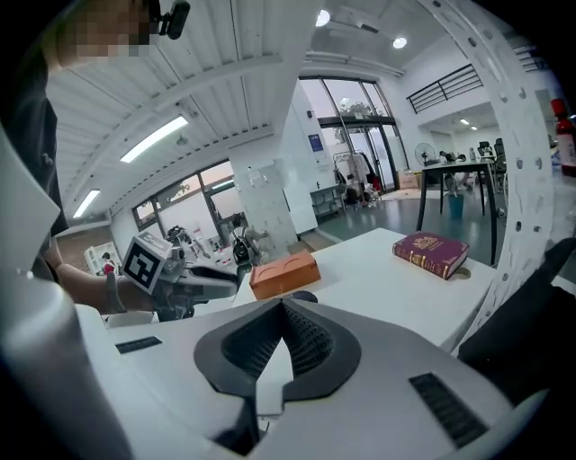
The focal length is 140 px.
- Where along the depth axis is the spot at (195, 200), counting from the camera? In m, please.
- Estimated at 3.022 metres.
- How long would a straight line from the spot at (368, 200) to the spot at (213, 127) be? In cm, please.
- Looks like 408.1 centimetres.
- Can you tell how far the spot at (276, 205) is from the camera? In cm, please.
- I'd estimate 279.3 centimetres.
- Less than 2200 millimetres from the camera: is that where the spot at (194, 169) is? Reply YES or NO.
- NO.
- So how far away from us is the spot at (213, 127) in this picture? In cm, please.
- It's 210.6 centimetres away.
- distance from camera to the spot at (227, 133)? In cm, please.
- It's about 249.7 centimetres away.
